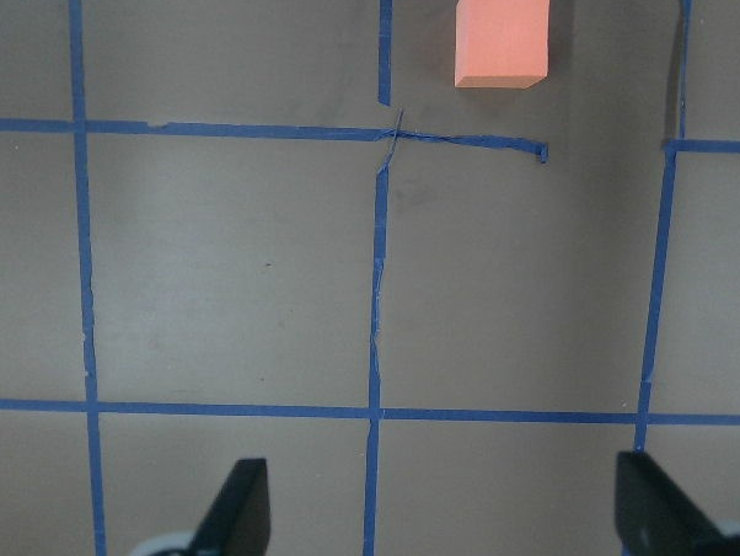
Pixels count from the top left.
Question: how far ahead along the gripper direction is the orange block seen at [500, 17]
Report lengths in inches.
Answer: It's 10.3 inches.

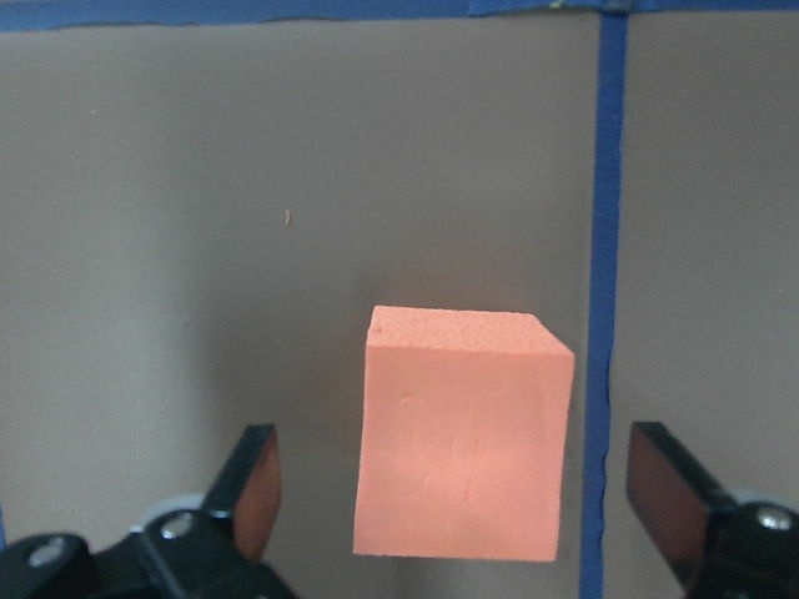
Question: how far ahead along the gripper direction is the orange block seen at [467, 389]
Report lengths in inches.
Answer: It's 0.2 inches.

